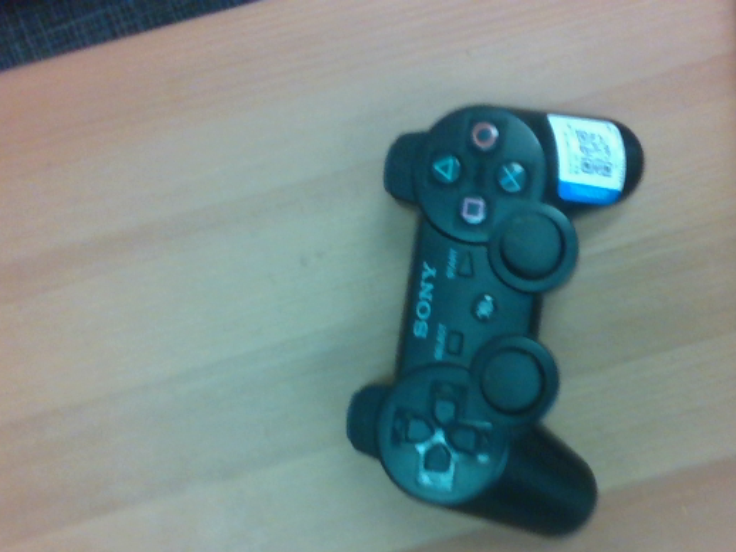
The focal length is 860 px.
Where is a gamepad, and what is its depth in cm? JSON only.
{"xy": [490, 379], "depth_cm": 28.6}
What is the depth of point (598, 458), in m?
0.331
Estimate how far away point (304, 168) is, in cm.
33.1
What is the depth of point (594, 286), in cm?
33.3
